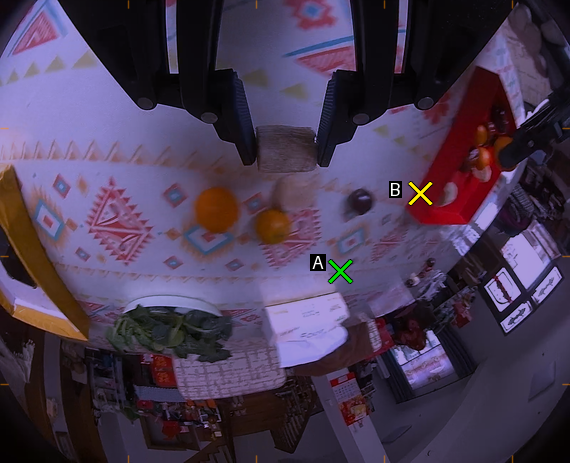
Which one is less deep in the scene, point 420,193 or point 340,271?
point 420,193

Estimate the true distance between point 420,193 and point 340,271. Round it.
about 17 centimetres

